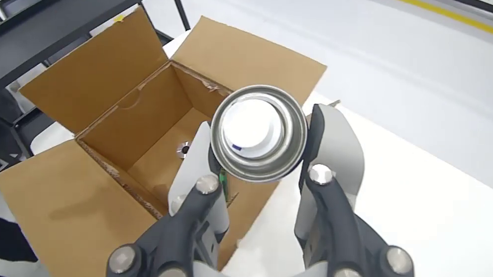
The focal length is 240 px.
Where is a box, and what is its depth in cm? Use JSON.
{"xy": [87, 195], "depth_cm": 32.1}
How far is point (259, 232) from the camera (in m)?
0.450
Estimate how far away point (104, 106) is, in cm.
42.3
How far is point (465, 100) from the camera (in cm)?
133.8
